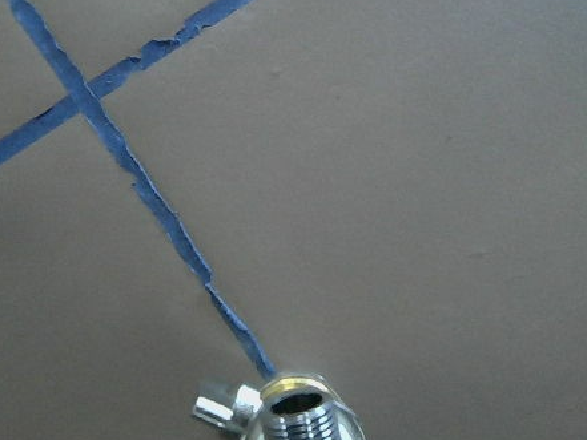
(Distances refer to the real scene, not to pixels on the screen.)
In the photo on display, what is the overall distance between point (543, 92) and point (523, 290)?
0.10 m

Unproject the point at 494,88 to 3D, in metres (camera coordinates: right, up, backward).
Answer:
(0.096, 0.063, -0.293)

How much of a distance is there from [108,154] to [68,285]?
6.2 centimetres

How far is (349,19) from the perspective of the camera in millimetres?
294

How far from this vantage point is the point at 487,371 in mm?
279

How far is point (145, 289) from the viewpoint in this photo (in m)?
0.28

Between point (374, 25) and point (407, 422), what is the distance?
0.18 metres

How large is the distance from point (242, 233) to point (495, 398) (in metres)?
0.14

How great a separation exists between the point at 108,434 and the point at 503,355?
0.18m

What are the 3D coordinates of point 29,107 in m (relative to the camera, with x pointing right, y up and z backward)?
(-0.123, 0.053, -0.285)

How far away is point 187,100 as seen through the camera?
0.29 meters

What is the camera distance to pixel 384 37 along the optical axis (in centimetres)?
29.4

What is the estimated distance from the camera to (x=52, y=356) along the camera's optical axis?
274 mm

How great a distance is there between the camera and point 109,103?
0.939 feet

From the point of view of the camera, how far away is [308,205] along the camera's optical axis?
11.19 inches

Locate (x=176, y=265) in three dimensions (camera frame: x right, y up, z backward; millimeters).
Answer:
(-53, -20, -279)

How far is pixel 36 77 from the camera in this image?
28.6 cm

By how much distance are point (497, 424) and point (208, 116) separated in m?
0.19
